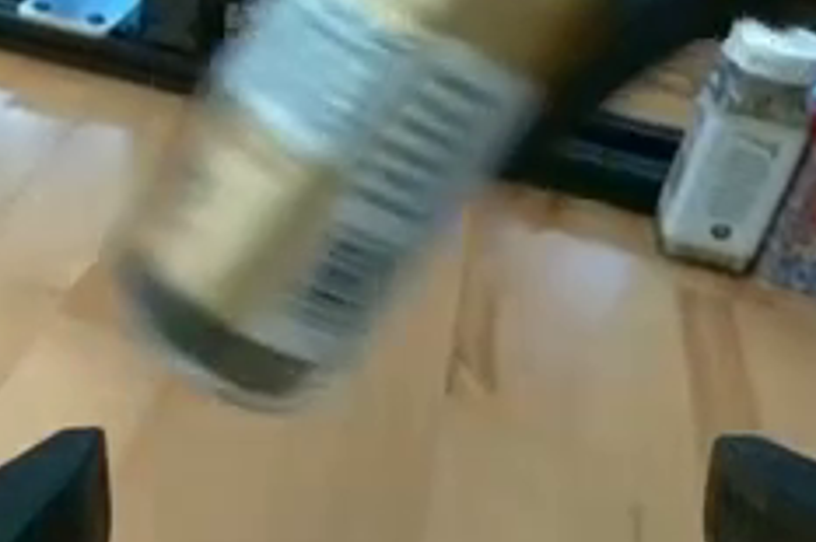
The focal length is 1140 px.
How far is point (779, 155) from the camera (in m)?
0.49
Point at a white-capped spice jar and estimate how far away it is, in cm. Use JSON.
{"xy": [744, 141], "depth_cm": 48.9}
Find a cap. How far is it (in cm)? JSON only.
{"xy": [775, 64], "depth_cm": 47.1}
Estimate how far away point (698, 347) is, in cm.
46.6
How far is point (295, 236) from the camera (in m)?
0.22
